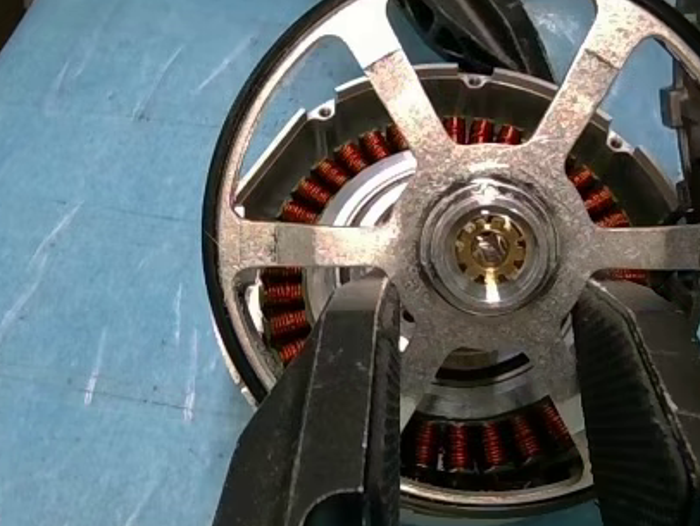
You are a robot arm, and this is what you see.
Prompt: does the spoked rotor seen at column 488, row 244 sit closer to the lens than the surface at column 28, row 116 does
Response: yes

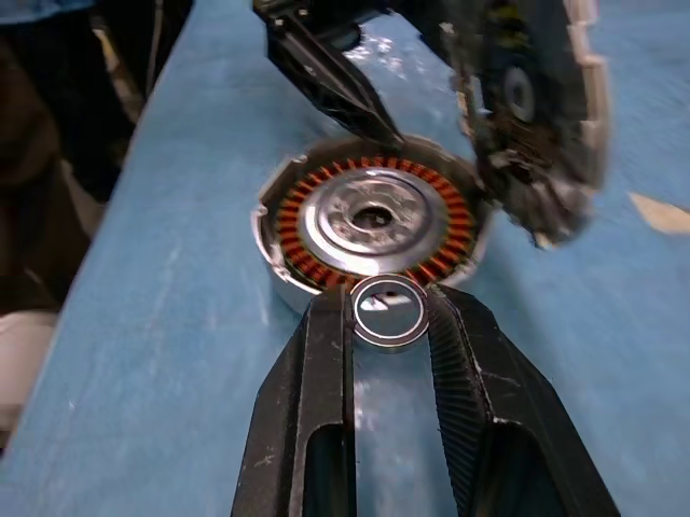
Prompt: does the surface at column 439, row 337 sit closer to the lens than the surface at column 94, row 390 does
Response: yes

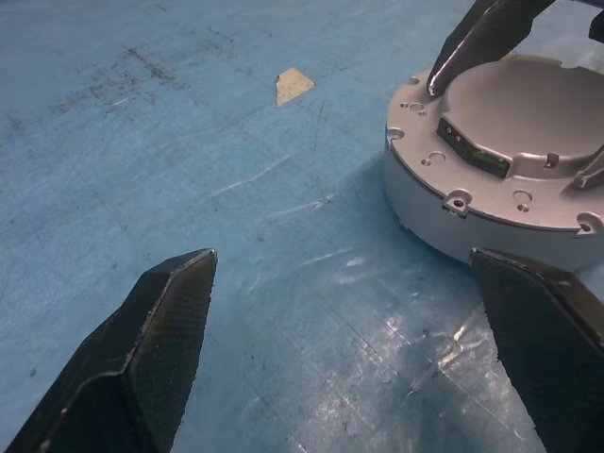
Prompt: does the motor housing seen at column 444, row 211 sit closer to the lens than the surface at column 106, row 221 does
Response: yes

